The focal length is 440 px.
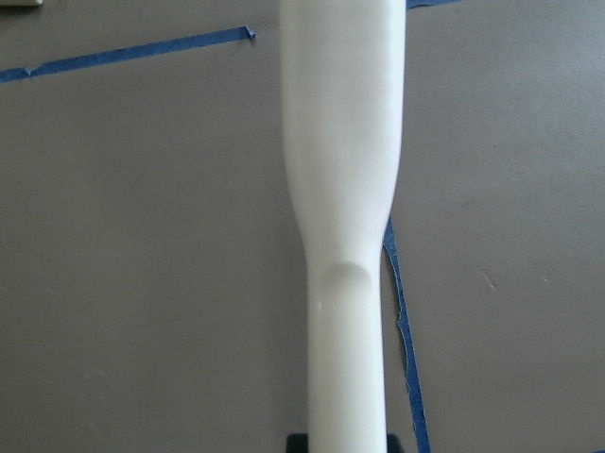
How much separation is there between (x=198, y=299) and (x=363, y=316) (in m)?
0.266

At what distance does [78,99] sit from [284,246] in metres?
0.209

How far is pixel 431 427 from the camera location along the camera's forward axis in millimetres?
363

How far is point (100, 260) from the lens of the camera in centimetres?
36.3

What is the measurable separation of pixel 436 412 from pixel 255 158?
26.0 cm

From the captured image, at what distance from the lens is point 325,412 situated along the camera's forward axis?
11.7 cm

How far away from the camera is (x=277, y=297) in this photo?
0.363 metres

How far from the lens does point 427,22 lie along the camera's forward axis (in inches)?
14.16

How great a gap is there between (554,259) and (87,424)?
16.24 inches

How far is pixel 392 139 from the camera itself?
0.428 ft

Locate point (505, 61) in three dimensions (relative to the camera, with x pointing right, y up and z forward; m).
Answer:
(0.166, 0.135, 0.360)

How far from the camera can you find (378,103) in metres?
0.127

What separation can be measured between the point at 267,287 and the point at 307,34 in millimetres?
260

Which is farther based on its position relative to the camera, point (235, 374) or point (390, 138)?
point (235, 374)

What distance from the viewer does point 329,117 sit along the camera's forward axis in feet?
0.412

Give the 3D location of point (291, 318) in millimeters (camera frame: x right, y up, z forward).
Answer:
(-10, -78, 363)

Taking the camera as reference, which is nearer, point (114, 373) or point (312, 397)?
point (312, 397)

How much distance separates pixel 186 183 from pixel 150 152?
39 mm

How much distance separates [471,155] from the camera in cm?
36.1

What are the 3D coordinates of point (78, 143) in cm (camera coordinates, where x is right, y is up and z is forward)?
(-18.6, 6.7, 36.2)

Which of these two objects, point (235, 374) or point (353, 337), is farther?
point (235, 374)
